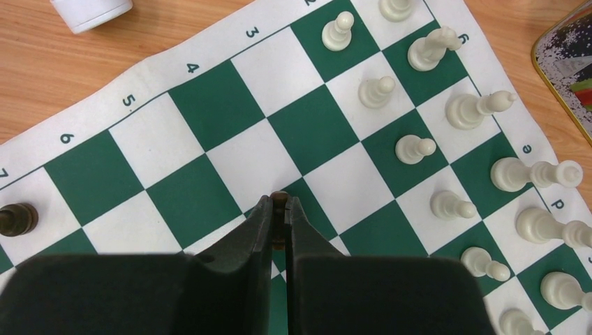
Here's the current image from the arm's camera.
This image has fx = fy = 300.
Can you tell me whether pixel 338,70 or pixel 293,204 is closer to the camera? That would be pixel 293,204.
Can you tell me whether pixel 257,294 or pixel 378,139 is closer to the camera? That would be pixel 257,294.
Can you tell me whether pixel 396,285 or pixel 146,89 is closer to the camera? That would be pixel 396,285.
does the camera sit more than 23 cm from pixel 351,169 no
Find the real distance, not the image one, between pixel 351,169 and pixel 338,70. Somewhere around 5.5 cm.
